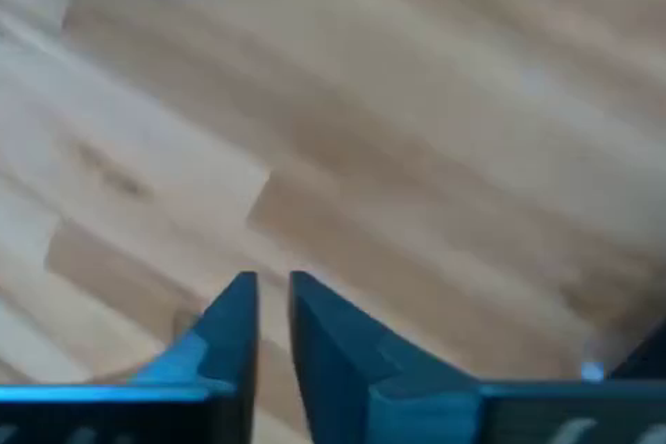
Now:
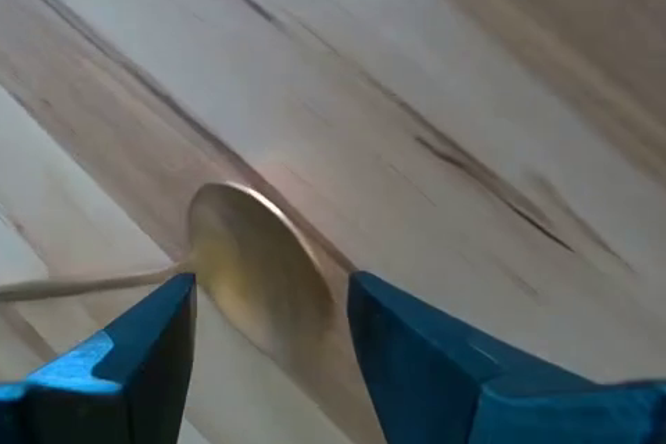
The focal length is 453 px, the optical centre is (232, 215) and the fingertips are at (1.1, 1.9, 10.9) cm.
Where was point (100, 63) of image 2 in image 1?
[119, 261]
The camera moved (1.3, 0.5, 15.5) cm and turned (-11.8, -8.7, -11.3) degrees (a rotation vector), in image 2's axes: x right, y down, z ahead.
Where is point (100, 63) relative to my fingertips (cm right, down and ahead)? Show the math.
Same point in image 1: (119, 261)
Lens distortion: small
Corrected for the turn = (119, 261) rotated by (11.8, 8.7, 11.3) degrees = (192, 152)
Disparity in x = 192 − 100 = 92 px
Pixels from centre = 192 − 232 = -40 px
Depth = (focal length × move right − pixels from centre × move ahead) / disparity = (453 × 1.3 − (-40) × 15.5) / 92 = (588.9 − (-620)) / 92 = 1208.9 / 92 = 13.1 cm
Right of the camera = (x − centre x) × depth / focal length = (100 − 232) × 13.1 / 453 = -3.8 cm
Down from the camera = (y − centre y) × depth / focal length = (63 − 215) × 13.1 / 453 = -4.4 cm
Offset = (right, down, depth) − fingertips = (-3.8, -4.4, 13.1) − (1.1, 1.9, 10.9) = (-4.9, -6.3, 2.2) cm
If I closed now, would that point be between the fingertips? no
